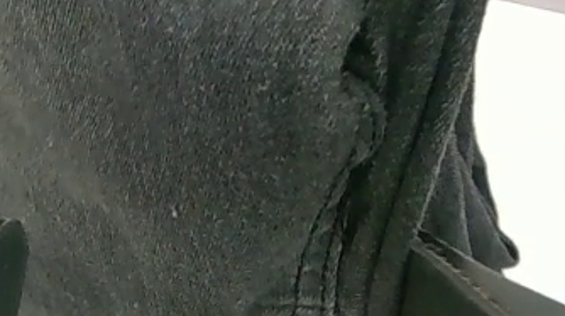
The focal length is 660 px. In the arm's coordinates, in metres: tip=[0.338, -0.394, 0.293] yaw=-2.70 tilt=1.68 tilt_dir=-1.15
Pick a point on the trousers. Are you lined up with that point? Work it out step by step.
Trousers: at (132, 83)
Going straight down, the gripper lands at: (195, 236)
Error right in the image ≈ 0.000 m
Error up in the image ≈ -0.005 m, after correcting for the viewing angle (in raw pixels, the point is above the landing spot)
Image right, in the arm's axes = (cos(yaw), sin(yaw)) = (cos(-2.70), sin(-2.70)) = (-0.904, -0.427)
Image up, in the arm's axes = (-sin(yaw), cos(yaw)) = (0.427, -0.904)
Move = error right * image right + error up * image up = 0.000 * (-0.904, -0.427) + (-0.005) * (0.427, -0.904) = (-0.002, 0.005) m
Target = tip + move = (0.338, -0.394) + (-0.002, 0.005) = (0.336, -0.389) m
Distance to move = sqrt((-0.002)^2 + 0.005^2) = 0.005 m
Lined up (within 0.02 m)? 0.005 < 0.02, so yes
